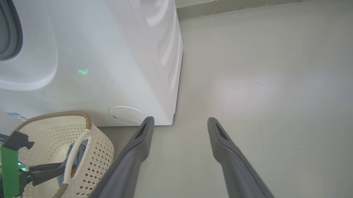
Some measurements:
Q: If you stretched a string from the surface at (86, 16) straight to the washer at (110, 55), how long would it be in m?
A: around 0.053 meters
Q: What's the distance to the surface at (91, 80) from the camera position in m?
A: around 0.242 meters
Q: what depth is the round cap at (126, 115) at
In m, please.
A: around 0.334 meters
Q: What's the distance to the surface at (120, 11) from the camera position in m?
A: around 0.159 meters
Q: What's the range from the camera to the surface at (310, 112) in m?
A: around 0.309 meters
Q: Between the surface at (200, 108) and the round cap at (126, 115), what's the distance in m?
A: around 0.203 meters
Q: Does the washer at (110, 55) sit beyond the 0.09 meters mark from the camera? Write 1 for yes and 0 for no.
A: 1
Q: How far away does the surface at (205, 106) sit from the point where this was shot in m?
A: around 0.394 meters
